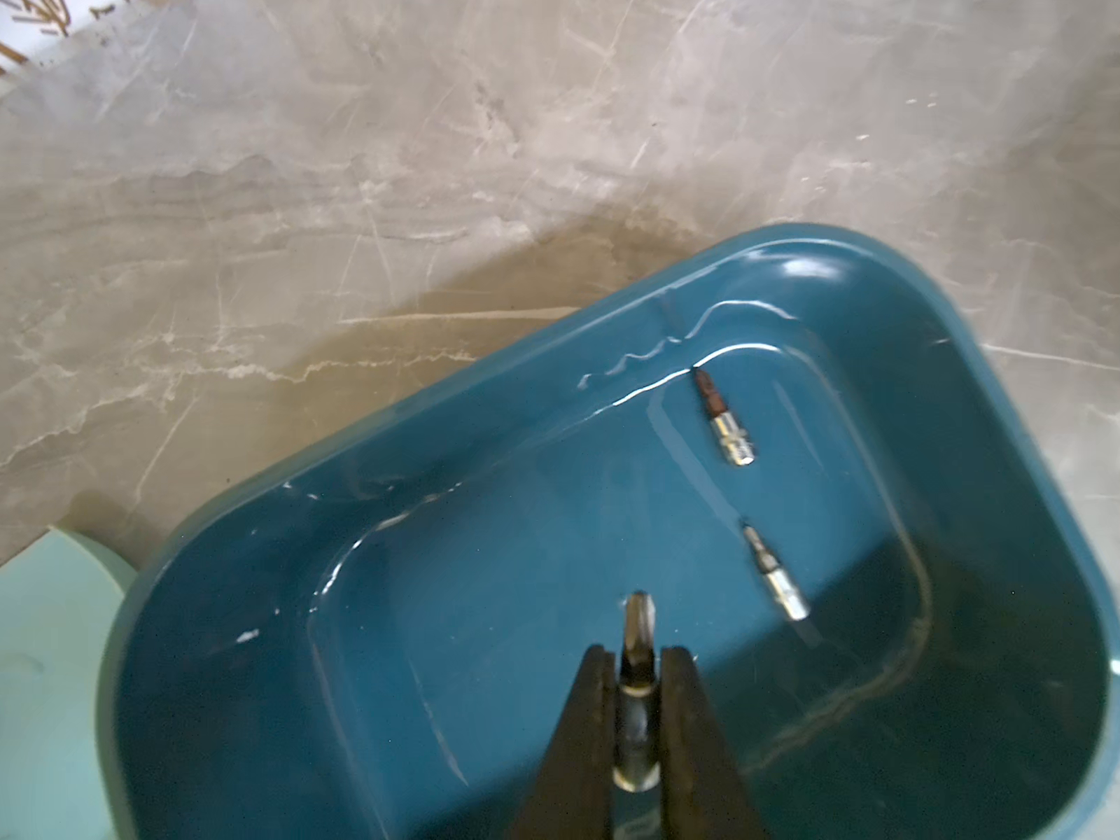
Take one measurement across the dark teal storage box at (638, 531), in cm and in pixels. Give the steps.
Real size ≈ 23.6 cm
Edges: (176, 531), (1082, 531)
Size in pixels = 1082 - 176 = 906 px
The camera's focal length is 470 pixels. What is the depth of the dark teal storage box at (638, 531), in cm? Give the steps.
Depth = focal length · real size / size in pixels = 470 · 23.6 / 906 = 12.2 cm
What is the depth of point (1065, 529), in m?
0.124
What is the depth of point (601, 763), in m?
0.066
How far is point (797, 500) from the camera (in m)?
0.186
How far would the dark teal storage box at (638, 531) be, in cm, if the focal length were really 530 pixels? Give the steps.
Depth = focal length · real size / size in pixels = 530 · 23.6 / 906 = 13.8 cm
